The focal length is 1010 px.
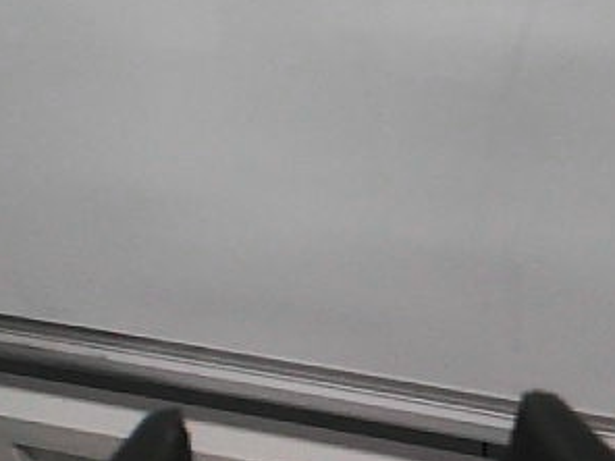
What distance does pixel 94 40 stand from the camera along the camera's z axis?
27.9 cm

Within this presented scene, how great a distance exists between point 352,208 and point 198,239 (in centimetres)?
5.5

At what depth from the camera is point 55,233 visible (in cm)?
33.7

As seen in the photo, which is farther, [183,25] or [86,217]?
[86,217]

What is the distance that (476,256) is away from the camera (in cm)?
29.1

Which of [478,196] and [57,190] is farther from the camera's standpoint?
[57,190]

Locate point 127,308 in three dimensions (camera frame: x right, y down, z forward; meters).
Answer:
(-0.062, 0.027, 0.354)

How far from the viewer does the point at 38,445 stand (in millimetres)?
420

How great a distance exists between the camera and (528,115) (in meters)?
0.254

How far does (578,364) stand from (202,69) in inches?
5.67

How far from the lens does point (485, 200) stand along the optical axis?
276mm

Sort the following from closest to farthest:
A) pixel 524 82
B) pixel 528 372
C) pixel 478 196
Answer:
pixel 524 82 < pixel 478 196 < pixel 528 372

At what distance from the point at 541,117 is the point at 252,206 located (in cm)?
9.3

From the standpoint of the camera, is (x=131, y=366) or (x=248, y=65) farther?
(x=131, y=366)

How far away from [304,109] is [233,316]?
94mm

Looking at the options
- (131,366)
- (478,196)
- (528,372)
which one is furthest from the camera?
(131,366)

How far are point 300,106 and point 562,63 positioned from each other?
2.80 inches

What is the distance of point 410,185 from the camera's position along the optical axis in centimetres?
28.0

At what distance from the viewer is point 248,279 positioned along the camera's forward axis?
1.071 feet

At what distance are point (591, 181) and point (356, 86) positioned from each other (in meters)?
0.066

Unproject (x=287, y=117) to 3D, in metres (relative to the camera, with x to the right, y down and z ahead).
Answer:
(-0.005, -0.031, 0.277)

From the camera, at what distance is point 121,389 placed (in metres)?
0.398

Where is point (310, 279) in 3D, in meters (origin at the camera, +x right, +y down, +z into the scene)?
(0.001, 0.015, 0.318)
